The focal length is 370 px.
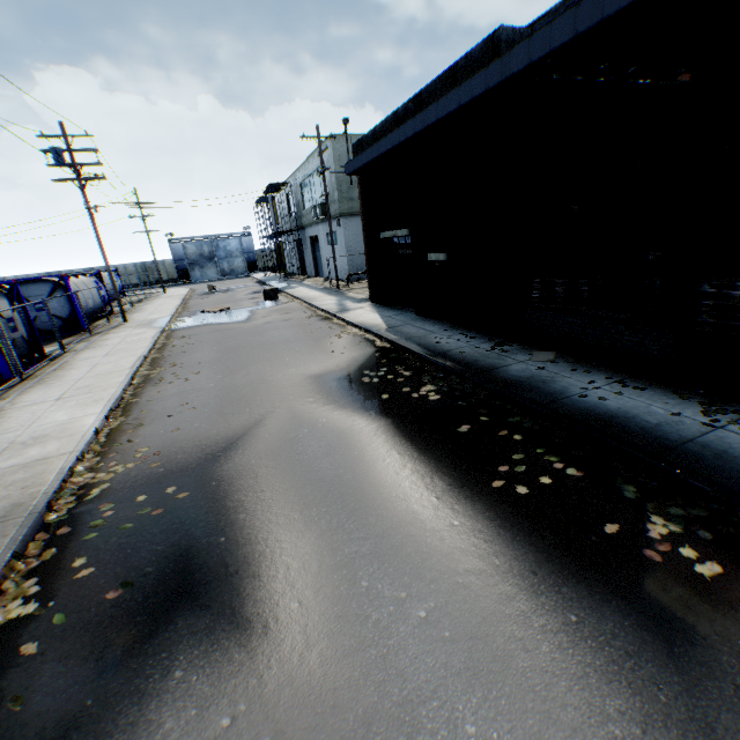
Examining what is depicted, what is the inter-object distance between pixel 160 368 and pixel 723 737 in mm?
13481

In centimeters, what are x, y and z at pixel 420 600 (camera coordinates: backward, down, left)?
(-348, 217, -47)

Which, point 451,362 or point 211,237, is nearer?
point 451,362

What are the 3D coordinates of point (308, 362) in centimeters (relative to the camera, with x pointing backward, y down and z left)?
(-1101, -22, 184)

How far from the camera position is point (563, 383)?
7.26 metres

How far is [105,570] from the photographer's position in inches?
167

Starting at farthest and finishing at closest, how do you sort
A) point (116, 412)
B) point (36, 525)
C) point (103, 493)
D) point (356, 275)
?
point (356, 275) > point (116, 412) > point (103, 493) > point (36, 525)

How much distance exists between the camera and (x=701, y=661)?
2.78 meters

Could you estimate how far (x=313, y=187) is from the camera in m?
32.0

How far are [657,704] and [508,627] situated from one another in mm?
1017

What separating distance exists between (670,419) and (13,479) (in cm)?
1039

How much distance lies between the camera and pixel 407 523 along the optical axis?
444cm

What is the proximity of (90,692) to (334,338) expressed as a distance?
1118cm

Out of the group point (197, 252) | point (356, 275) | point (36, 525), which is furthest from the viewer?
point (197, 252)

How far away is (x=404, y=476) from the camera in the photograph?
5297 millimetres

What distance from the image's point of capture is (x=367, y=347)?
11883 mm

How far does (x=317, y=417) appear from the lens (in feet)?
24.3

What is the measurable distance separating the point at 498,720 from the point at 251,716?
1.79m

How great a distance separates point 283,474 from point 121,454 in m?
3.43

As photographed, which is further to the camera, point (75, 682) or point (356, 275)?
point (356, 275)

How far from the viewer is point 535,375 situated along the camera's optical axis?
7789 mm

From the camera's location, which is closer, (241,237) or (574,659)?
(574,659)

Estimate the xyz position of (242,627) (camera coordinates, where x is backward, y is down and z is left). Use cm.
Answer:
(-342, 238, 118)
